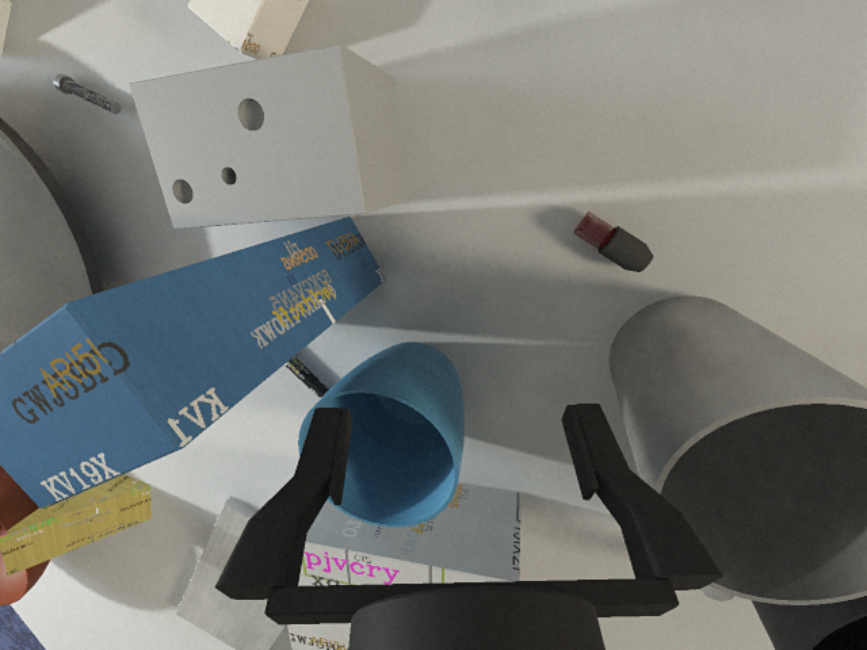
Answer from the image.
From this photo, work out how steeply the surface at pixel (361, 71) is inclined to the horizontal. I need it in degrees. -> 90
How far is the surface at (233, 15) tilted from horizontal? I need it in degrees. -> 0
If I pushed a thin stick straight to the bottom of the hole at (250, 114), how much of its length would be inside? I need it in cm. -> 0.4
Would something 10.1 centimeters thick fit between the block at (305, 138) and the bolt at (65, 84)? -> No
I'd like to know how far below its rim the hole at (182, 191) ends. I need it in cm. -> 0.5
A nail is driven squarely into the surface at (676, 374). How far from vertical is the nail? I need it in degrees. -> 87
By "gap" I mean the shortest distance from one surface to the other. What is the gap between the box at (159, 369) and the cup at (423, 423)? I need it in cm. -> 2.7
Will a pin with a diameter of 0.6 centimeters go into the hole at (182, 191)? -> Yes
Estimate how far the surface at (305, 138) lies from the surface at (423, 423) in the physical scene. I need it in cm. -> 17.7
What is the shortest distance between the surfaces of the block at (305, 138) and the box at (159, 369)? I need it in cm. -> 0.6
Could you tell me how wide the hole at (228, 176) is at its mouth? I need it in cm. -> 0.7
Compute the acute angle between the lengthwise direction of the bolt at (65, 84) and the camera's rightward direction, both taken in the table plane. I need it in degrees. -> 23
